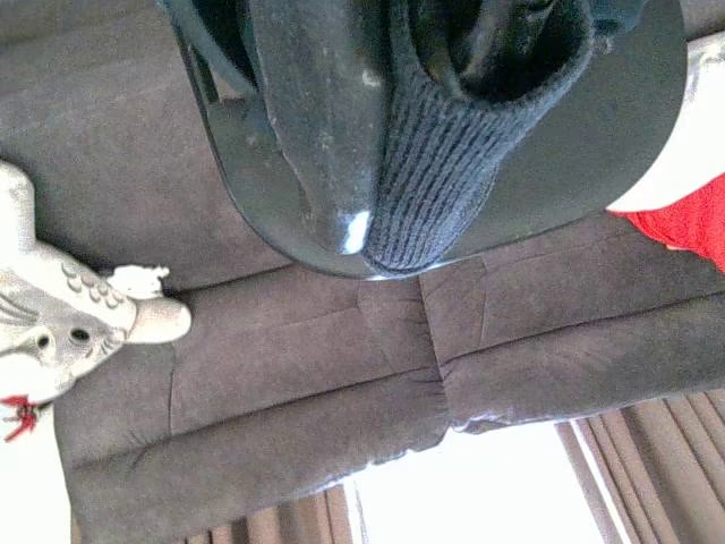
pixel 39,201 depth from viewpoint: 64.3cm.
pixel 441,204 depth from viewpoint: 6.8cm.
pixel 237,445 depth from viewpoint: 98.9cm.
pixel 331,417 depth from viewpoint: 100.9cm.
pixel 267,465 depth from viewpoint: 99.4cm.
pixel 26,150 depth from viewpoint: 59.3cm.
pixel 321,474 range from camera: 102.1cm.
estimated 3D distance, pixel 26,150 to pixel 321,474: 82.2cm.
